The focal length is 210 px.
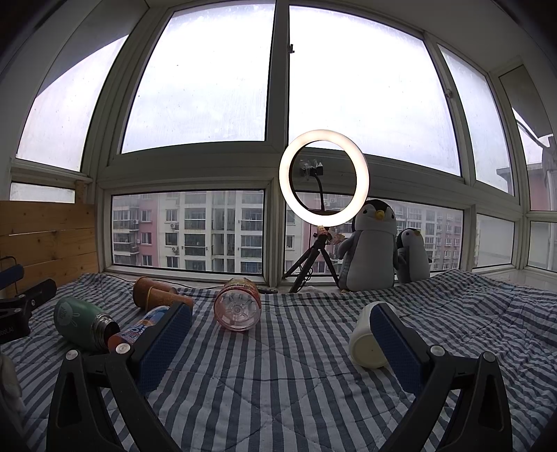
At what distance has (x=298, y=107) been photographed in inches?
26.44

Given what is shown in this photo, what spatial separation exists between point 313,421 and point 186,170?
0.71 metres

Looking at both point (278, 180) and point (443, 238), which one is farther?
point (443, 238)

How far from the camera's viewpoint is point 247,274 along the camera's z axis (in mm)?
737

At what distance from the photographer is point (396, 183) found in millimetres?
651

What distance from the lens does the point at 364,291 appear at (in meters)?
0.55

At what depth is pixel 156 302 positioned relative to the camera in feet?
1.04

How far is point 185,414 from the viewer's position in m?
0.15

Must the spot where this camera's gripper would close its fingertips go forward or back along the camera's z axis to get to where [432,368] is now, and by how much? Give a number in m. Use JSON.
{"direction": "back", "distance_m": 0.077}

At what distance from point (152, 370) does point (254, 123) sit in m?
0.74

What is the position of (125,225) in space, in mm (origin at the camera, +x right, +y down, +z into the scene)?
(-612, -64, 698)

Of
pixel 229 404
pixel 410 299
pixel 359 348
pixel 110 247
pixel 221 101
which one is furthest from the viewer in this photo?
pixel 110 247

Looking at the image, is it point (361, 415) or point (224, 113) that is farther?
point (224, 113)

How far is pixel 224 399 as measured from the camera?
189mm

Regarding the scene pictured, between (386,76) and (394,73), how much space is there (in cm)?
6.4

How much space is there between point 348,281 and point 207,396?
1.705 ft

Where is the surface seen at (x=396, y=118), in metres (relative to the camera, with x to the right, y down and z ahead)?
(0.492, -0.516, 0.691)

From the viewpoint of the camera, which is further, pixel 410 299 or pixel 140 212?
pixel 140 212

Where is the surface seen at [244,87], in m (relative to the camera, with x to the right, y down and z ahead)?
(-0.125, -0.564, 0.629)

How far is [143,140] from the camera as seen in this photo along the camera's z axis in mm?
631

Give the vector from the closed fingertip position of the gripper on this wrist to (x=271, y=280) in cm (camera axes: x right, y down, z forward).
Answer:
(-2.7, 8.8, 55.3)

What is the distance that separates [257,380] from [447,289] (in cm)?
57.9

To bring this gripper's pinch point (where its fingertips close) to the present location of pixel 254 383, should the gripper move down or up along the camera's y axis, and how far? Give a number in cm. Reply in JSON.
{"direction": "down", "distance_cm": 14.0}

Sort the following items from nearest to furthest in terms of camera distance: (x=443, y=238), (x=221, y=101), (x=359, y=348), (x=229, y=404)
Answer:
(x=229, y=404) < (x=359, y=348) < (x=221, y=101) < (x=443, y=238)

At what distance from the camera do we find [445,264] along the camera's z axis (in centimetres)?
76.1

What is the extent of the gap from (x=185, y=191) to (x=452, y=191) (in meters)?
1.06

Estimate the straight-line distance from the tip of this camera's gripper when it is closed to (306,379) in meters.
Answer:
0.18
